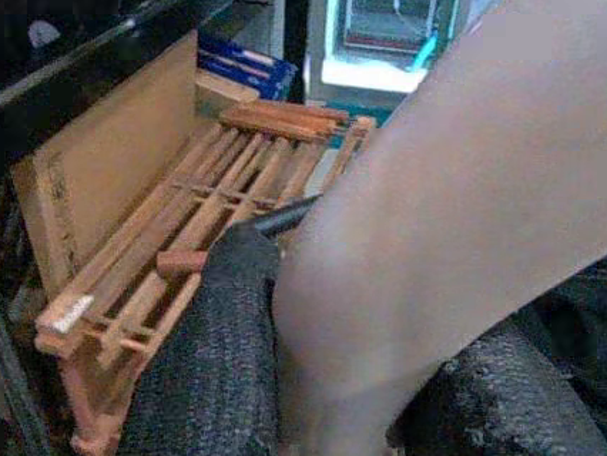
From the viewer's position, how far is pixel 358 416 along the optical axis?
73mm

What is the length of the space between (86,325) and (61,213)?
0.13 meters

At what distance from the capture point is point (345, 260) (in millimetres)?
63

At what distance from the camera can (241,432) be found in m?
0.06

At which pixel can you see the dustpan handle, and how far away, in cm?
(492, 193), 5.7 cm

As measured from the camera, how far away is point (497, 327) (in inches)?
2.75

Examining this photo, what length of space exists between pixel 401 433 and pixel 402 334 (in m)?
0.02

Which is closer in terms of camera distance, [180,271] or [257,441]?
[257,441]

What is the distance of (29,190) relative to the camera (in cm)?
54.9

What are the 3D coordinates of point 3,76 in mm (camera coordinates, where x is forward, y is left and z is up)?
(480, 258, 130)

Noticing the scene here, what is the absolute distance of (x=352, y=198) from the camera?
6.3 cm

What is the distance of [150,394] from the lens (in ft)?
0.20

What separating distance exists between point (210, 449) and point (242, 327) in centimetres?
1.4

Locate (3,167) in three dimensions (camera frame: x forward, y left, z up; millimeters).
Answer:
(481, 257, 52)

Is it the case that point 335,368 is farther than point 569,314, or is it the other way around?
point 569,314

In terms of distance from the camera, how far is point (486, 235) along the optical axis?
2.30 inches

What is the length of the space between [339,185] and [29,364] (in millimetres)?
601
